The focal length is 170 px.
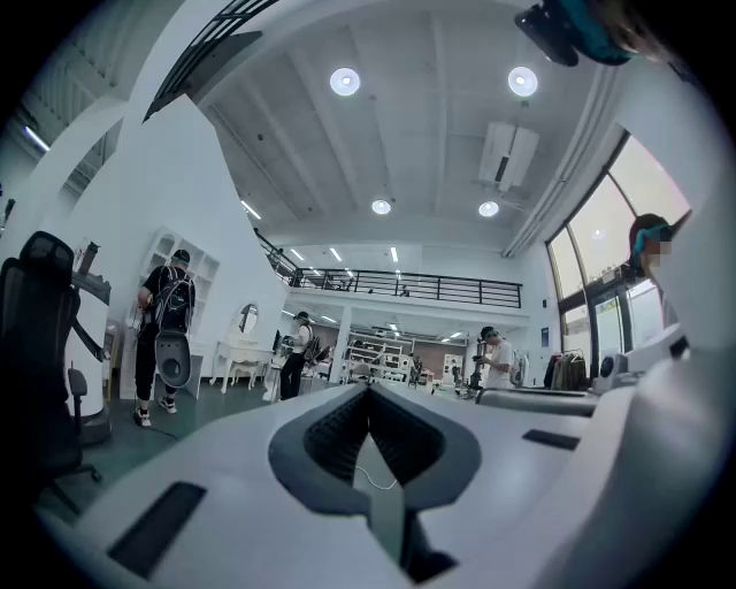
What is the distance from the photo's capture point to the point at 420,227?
6238mm

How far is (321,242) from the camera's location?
7355 millimetres

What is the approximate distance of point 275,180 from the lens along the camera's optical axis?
18.810 ft

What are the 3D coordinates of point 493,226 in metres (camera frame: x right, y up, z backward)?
(4.894, 2.690, -5.608)

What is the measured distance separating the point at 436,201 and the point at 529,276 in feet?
13.18

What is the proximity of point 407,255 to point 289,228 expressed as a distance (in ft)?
19.76

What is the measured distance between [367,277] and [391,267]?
11.399ft

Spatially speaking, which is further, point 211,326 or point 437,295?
point 437,295

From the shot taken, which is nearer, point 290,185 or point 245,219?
point 245,219

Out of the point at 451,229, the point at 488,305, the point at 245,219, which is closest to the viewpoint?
the point at 245,219

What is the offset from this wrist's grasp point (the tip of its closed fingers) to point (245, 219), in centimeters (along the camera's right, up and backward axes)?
(-234.9, 152.2, -267.9)

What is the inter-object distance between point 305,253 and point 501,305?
970.3 centimetres

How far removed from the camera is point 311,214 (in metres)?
7.54

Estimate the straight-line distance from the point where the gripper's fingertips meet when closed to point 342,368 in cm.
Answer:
579.1

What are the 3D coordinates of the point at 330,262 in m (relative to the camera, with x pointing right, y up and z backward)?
(-2.205, 1.954, -10.196)

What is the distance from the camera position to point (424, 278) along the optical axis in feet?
18.72

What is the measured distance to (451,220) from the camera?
236.33 inches

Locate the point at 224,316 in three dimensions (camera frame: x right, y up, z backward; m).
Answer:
(-2.501, -0.379, -2.545)

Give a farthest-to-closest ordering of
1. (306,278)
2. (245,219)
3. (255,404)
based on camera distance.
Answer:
(306,278) > (245,219) > (255,404)

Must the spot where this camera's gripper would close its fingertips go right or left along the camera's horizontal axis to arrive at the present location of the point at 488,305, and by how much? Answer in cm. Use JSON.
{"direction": "right", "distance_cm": 358.9}

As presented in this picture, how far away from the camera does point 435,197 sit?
552.0 centimetres

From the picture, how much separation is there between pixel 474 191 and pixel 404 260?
439.9 cm

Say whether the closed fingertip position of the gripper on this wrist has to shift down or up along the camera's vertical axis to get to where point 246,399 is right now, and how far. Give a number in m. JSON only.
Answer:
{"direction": "down", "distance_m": 1.661}

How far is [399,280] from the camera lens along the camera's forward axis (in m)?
5.90

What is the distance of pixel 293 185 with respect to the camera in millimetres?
6017

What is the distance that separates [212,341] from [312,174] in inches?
246.12

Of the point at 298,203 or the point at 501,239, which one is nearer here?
the point at 501,239
